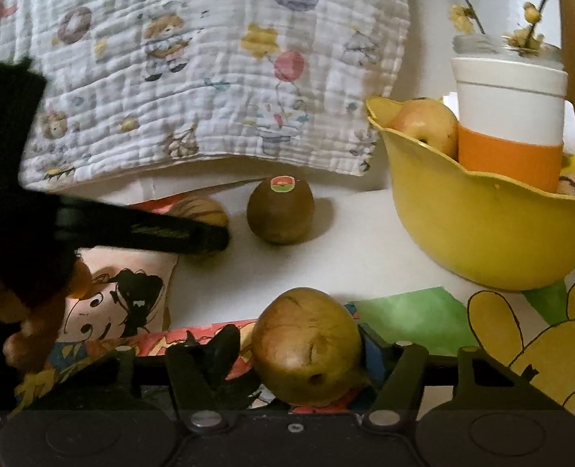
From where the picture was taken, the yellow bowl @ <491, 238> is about one hundred forty-one millimetres away.
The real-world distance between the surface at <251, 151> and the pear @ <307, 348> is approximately one hundred eighty-three millimetres.
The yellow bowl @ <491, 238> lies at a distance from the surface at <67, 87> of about three hundred thirty-one millimetres.
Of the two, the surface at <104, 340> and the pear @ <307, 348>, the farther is the surface at <104, 340>.
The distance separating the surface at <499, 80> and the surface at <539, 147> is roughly forty-six millimetres.
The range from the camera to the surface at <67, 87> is one hundred eighty-six millimetres.
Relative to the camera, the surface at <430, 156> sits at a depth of one hundred thirty-four millimetres.
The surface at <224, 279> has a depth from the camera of two hundred twenty-one millimetres.
